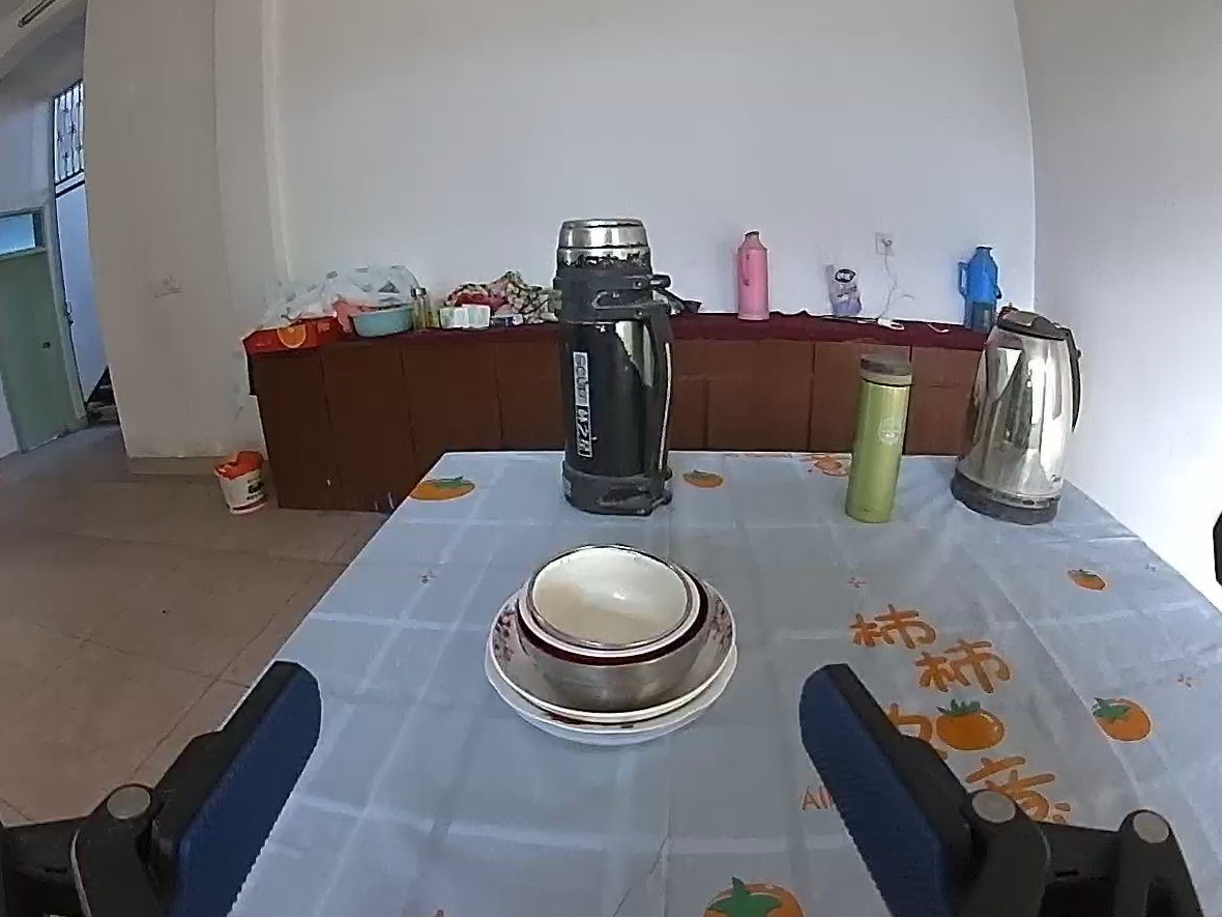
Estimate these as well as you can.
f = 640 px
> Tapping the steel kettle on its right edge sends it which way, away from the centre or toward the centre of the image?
toward the centre
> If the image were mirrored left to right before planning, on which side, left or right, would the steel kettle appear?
left
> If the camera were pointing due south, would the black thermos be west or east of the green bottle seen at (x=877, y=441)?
east
